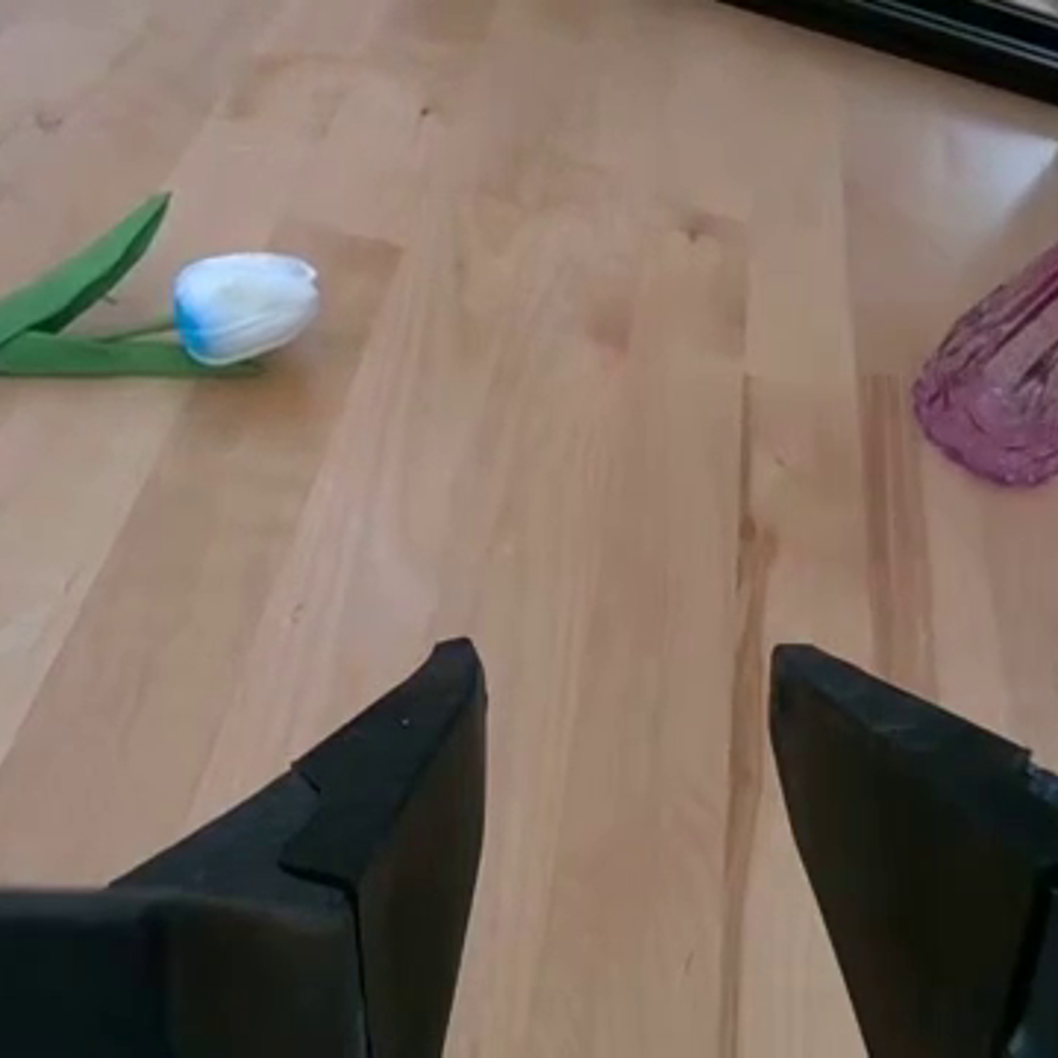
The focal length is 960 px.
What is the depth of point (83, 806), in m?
0.233
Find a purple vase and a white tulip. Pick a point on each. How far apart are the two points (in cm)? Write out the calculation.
Purple vase: pixel (1038, 362), depth ≈ 34.2 cm
White tulip: pixel (248, 298), depth ≈ 29.6 cm
Offset in the image plane ≈ 27.2 cm
Depth offset = 34.2 - 29.6 = 4.6 cm
Total distance = sqrt(offset in the image plane^2 + depth offset^2) = sqrt(27.2^2 + 4.6^2) = 27.6 cm
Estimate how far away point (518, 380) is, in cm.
34.7
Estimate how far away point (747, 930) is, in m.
0.252
